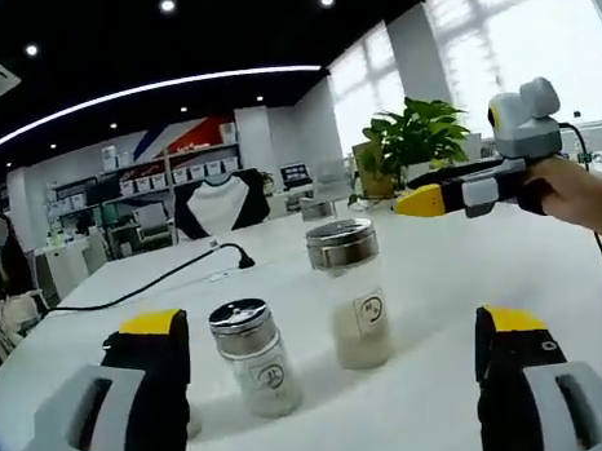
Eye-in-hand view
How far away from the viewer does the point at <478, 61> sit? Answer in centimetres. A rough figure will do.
~172 centimetres
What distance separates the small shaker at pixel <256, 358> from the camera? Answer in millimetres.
~165 millimetres
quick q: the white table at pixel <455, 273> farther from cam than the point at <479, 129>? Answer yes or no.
no
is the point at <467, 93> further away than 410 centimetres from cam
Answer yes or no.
no
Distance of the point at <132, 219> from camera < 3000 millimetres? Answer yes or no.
no
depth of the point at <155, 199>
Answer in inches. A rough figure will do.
~183 inches
